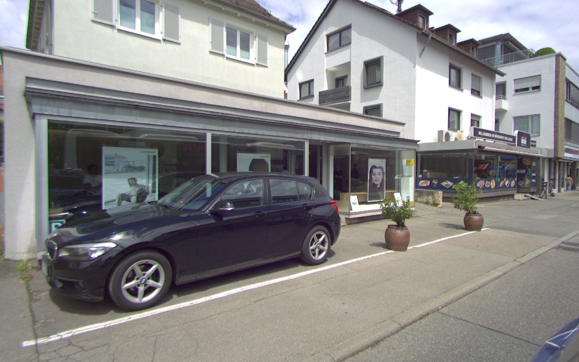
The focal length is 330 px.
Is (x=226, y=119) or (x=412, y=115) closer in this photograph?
(x=226, y=119)

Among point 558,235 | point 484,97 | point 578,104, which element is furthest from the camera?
point 578,104

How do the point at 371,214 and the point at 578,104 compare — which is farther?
the point at 578,104

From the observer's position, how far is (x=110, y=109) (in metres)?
5.22

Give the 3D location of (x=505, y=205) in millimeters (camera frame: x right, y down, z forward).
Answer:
(10293, 1104, 15807)

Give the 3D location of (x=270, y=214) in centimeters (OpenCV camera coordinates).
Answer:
(-26, 44, 461)

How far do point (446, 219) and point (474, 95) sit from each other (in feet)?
52.6

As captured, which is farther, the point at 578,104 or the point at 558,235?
the point at 578,104

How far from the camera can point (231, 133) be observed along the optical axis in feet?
21.9

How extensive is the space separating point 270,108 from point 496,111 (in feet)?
77.6

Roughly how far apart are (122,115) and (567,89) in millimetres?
33946

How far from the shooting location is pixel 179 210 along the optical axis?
3.84 meters

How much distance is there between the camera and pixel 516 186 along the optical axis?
1927cm

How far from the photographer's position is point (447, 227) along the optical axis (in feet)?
29.8

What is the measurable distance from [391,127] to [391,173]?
1.68m

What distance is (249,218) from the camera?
444cm

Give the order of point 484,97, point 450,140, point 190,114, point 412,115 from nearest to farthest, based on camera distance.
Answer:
point 190,114, point 450,140, point 412,115, point 484,97

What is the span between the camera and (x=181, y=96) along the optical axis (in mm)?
6646

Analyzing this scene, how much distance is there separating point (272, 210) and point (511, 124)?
31375 millimetres

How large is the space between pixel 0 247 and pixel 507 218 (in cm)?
1335

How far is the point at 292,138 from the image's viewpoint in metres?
7.64

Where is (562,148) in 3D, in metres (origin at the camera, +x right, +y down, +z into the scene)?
(21.64, -2.52, 26.30)

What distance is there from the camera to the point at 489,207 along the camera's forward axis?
14.5 meters
